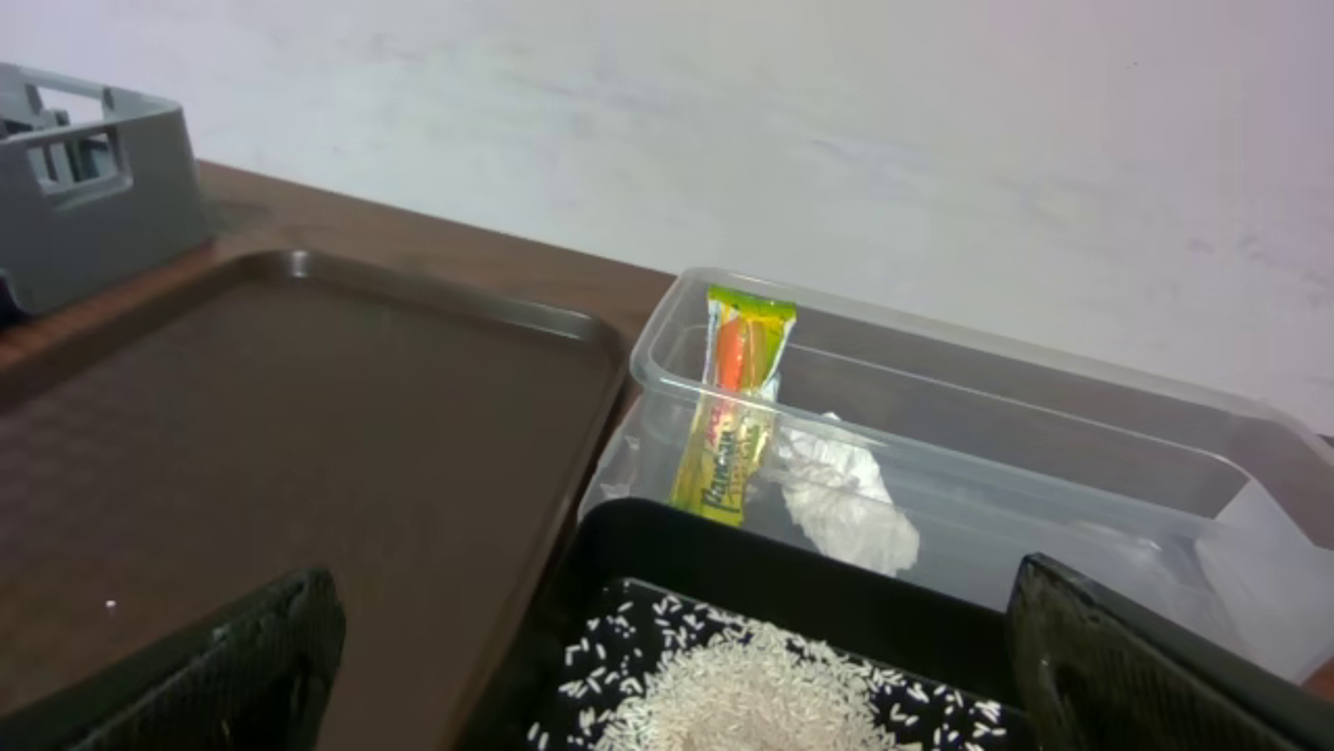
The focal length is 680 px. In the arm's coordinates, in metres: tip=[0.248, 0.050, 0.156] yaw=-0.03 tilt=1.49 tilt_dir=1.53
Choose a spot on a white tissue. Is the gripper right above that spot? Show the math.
White tissue: pixel (841, 503)
Where the gripper would land: below the image
Gap right in the image ≈ 0.104 m
Gap up in the image ≈ 0.190 m
Image right, in the arm's axes = (cos(yaw), sin(yaw)) = (cos(-0.03), sin(-0.03)) = (1.000, -0.030)
Image up, in the arm's axes = (-sin(yaw), cos(yaw)) = (0.030, 1.000)
Move = gap right · image right + gap up · image up = 0.104 · (1.000, -0.030) + 0.190 · (0.030, 1.000) = (0.110, 0.187) m
Goal = tip + move = (0.248, 0.050) + (0.110, 0.187) = (0.358, 0.237) m
Length of the move = √(0.110² + 0.187²) = 0.217 m
Lined up (within 0.02 m)? 0.217 ≥ 0.02, so no
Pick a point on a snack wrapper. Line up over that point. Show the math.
Snack wrapper: pixel (753, 322)
Where the gripper would land: below the image
Gap right in the image ≈ 0.054 m
Gap up in the image ≈ 0.253 m
Image right, in the arm's axes = (cos(yaw), sin(yaw)) = (cos(-0.03), sin(-0.03)) = (1.000, -0.030)
Image up, in the arm's axes = (-sin(yaw), cos(yaw)) = (0.030, 1.000)
Move = gap right · image right + gap up · image up = 0.054 · (1.000, -0.030) + 0.253 · (0.030, 1.000) = (0.062, 0.251) m
Goal = tip + move = (0.248, 0.050) + (0.062, 0.251) = (0.310, 0.301) m
Length of the move = √(0.062² + 0.251²) = 0.259 m
Lined up to begin with (within 0.02 m)? 0.259 ≥ 0.02, so no
